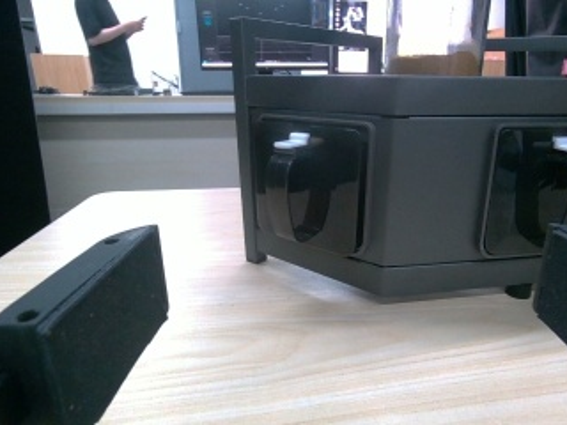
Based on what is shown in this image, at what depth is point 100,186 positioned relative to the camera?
1557mm

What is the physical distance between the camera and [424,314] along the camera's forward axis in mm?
220

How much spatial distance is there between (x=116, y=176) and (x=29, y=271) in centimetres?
135.5

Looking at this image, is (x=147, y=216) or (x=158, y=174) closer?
(x=147, y=216)

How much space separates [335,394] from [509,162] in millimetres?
154

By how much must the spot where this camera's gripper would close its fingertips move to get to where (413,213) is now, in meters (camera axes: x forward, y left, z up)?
(0.095, -0.054, 0.007)

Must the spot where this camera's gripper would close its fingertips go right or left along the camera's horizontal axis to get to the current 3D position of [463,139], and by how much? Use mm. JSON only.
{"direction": "right", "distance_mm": 78}

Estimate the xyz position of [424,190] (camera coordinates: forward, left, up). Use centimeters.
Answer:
(20.5, -7.7, 1.2)

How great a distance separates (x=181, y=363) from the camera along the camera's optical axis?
0.18 metres

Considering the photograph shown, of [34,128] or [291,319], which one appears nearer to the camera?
[291,319]

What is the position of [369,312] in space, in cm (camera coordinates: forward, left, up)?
(22.5, -5.1, -5.9)

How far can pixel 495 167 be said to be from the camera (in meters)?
0.20

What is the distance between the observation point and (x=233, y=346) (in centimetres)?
19.7

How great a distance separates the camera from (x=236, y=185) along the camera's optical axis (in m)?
1.61

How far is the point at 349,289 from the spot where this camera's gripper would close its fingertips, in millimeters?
151

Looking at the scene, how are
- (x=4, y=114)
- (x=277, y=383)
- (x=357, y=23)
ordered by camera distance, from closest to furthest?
1. (x=277, y=383)
2. (x=4, y=114)
3. (x=357, y=23)

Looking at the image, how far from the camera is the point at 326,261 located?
0.798ft

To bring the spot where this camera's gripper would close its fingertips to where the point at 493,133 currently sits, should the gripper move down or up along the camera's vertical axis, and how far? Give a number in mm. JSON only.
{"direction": "up", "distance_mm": 51}

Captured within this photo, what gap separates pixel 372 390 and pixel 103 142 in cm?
156.2

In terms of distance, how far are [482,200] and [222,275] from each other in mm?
177

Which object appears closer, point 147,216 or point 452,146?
point 452,146

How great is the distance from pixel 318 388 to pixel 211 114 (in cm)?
146.1

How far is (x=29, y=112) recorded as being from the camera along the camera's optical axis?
1196 mm

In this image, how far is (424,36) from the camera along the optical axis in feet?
0.84

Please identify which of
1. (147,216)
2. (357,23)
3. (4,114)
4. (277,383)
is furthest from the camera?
(357,23)

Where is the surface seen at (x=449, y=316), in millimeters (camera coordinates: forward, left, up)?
(218, -97, -61)

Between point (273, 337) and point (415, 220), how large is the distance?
9.9cm
